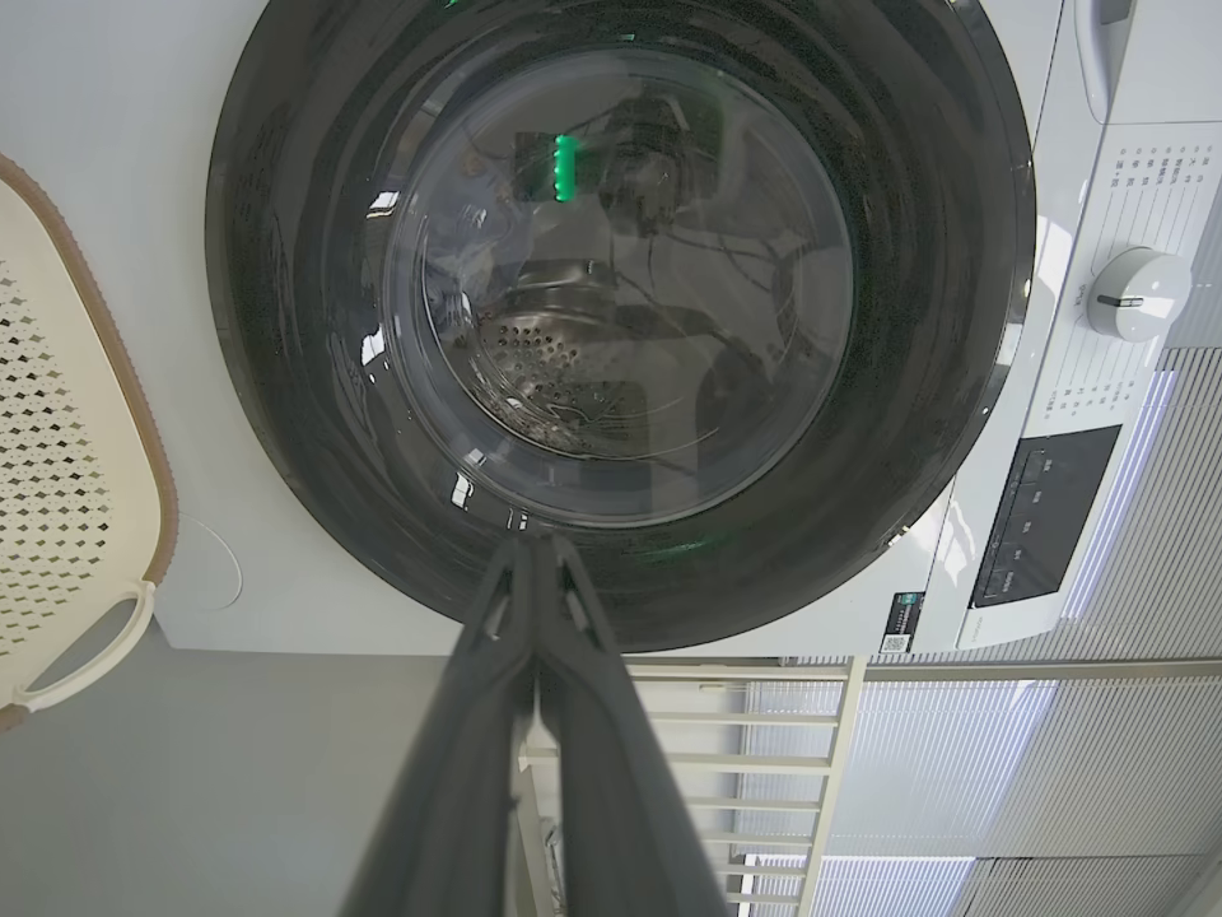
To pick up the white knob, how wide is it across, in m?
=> 0.047 meters
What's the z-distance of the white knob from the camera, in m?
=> 0.312 meters
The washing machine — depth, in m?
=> 0.379 meters
